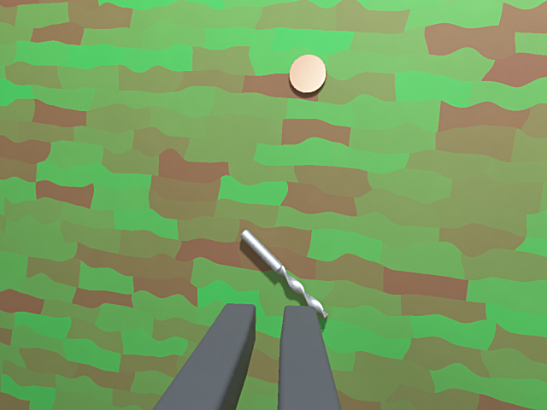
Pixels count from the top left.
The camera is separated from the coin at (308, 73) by 0.25 m.
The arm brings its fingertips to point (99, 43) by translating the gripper 0.11 m to the left, 0.10 m up and 0.16 m forward.
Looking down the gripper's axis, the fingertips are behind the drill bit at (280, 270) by 0.12 m.
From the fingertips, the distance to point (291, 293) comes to 0.12 m.
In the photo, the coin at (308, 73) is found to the right of the gripper.
